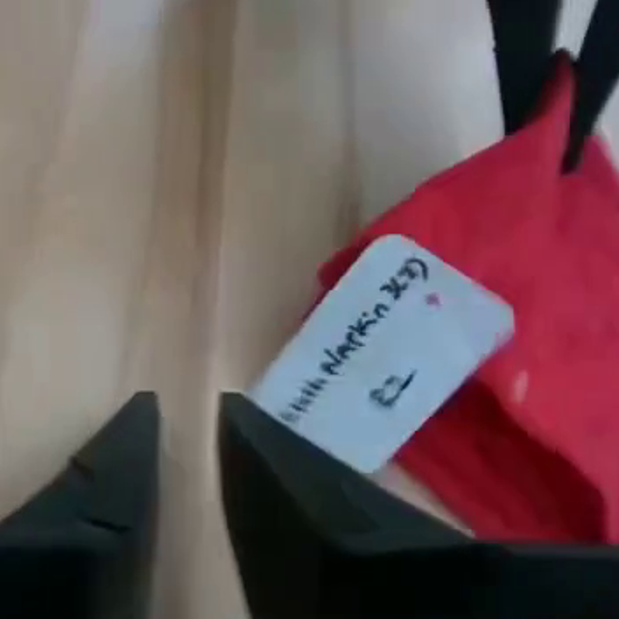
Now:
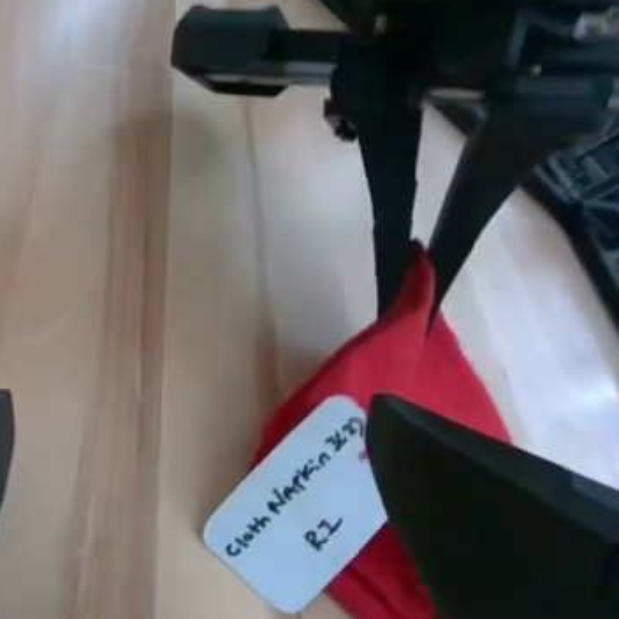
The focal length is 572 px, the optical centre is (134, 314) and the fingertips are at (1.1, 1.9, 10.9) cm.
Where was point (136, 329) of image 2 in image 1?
[190, 196]
